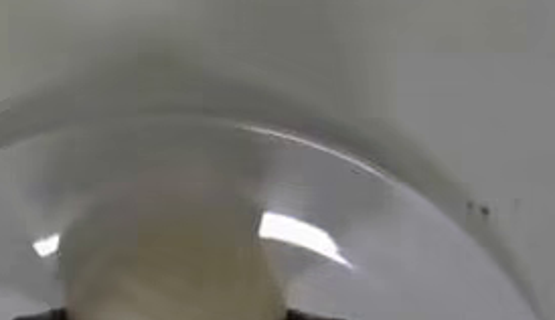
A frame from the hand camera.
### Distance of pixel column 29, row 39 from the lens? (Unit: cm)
23.9 cm

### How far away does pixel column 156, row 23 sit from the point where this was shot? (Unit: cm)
25.5 cm

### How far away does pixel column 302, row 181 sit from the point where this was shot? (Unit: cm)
25.0 cm

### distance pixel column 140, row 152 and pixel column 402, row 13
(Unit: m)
0.127 m

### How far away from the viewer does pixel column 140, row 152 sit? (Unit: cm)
23.1 cm

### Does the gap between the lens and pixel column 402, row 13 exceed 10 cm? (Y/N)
Y

